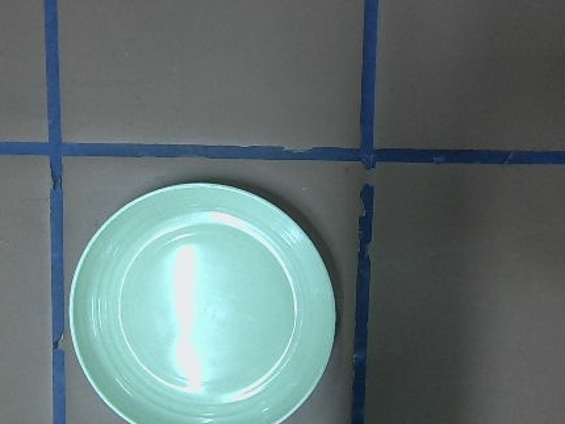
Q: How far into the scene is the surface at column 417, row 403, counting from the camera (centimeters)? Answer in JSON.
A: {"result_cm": 48.5}
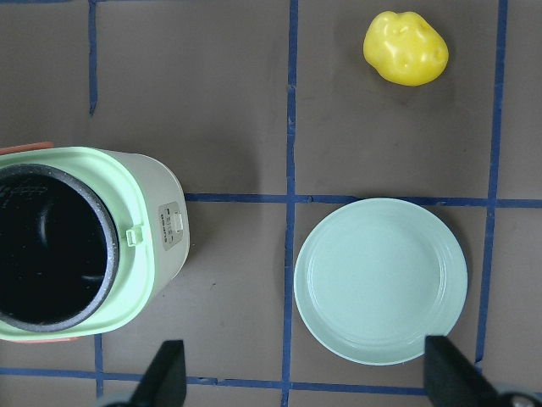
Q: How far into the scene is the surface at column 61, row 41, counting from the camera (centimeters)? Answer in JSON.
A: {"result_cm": 48.0}
